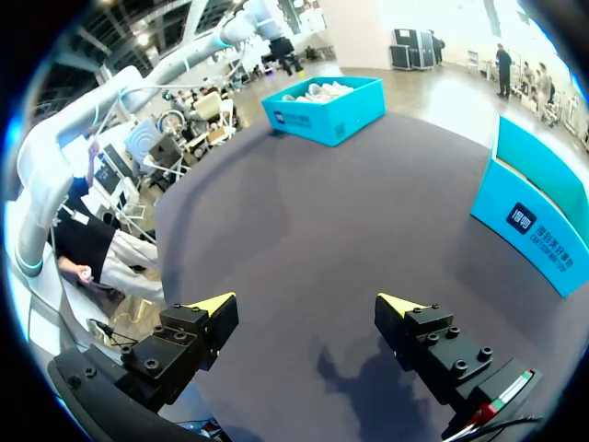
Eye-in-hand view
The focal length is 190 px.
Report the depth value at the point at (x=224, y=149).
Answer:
It's 790 mm away.
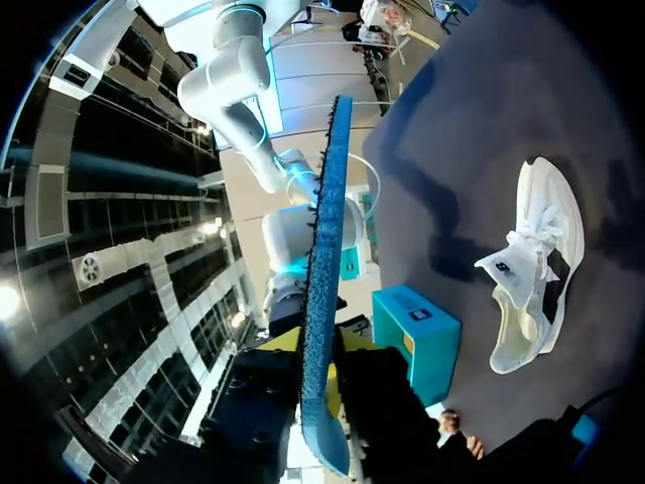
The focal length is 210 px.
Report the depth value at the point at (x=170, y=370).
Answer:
It's 3709 mm away.
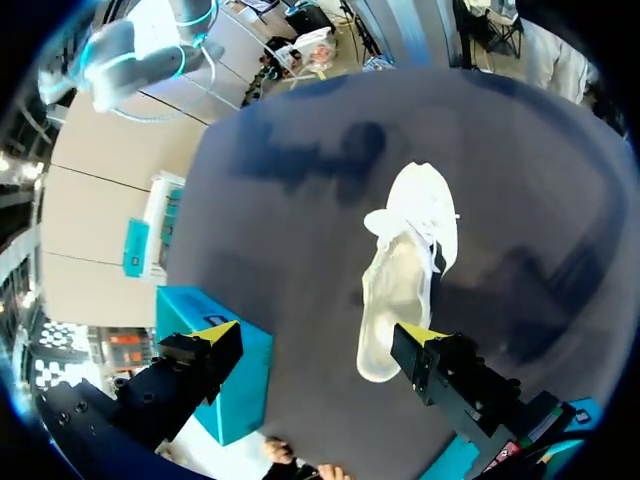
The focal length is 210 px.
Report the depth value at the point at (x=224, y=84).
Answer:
It's 1668 mm away.
